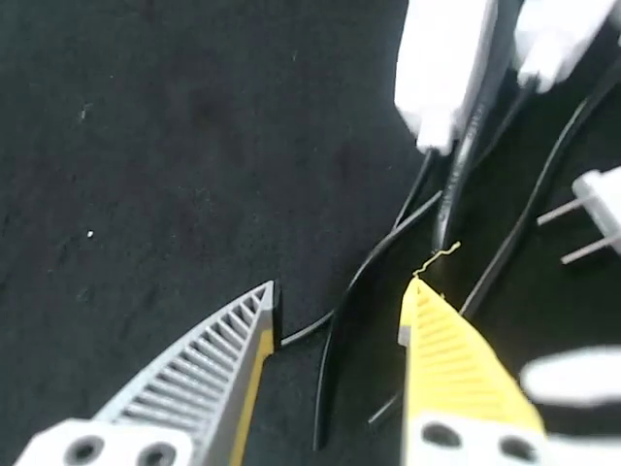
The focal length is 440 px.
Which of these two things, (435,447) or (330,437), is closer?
(435,447)

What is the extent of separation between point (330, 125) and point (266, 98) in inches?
1.07

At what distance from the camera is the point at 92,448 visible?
7.2 centimetres

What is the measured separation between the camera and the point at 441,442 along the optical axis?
75mm

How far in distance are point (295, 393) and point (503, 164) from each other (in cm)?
9.8

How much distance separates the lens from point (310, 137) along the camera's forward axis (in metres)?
0.155

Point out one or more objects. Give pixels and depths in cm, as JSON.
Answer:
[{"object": "white socket", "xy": [437, 68], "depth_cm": 12.0}]

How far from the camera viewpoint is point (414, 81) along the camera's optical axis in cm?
12.2

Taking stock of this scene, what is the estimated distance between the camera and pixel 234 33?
170mm

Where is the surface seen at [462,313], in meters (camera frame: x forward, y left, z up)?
(0.134, -0.049, -0.026)

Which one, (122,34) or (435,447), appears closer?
(435,447)

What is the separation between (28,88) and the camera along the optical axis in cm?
19.5

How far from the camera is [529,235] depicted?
133 millimetres

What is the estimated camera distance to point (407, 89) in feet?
0.403

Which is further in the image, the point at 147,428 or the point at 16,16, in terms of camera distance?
the point at 16,16

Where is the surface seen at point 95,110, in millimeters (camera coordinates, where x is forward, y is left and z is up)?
(183, 85, 49)

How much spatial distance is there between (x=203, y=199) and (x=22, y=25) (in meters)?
0.129
